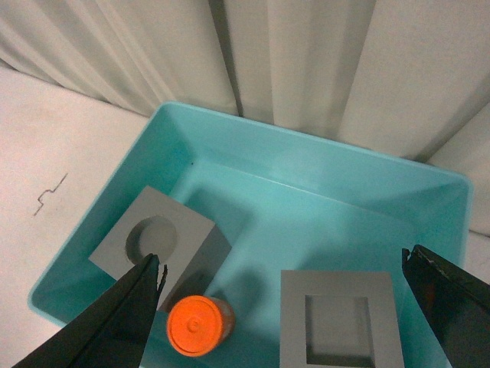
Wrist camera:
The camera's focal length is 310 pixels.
Q: Poking the round-hole cube at (157,245) so it drifts toward the square-recess cube at (341,323): right or left side, as the camera sees it?
[A] right
[B] left
A: B
Q: If the gripper must move away from the orange cylinder at (200,326), should it shift right or left in this view?
[A] right
[B] left
A: A
Q: Reading across the image the way English is read, which one comes later, the round-hole cube at (157,245) or the square-recess cube at (341,323)?
[A] the square-recess cube
[B] the round-hole cube
A: A
